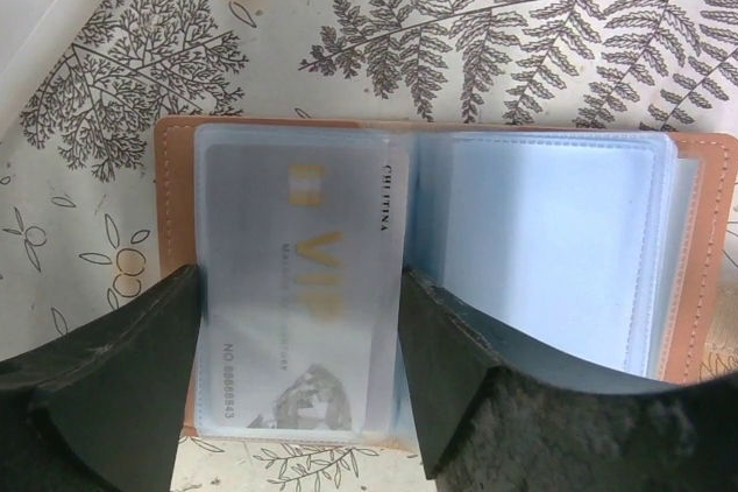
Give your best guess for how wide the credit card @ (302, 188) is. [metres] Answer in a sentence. The real width of the credit card @ (302, 188) is roughly 0.052 metres.
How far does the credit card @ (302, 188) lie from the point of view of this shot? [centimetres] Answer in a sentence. The camera is separated from the credit card @ (302, 188) by 13.0 centimetres.
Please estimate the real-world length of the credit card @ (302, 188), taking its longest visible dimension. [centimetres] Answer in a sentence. Judging from the image, the credit card @ (302, 188) is about 9.0 centimetres long.
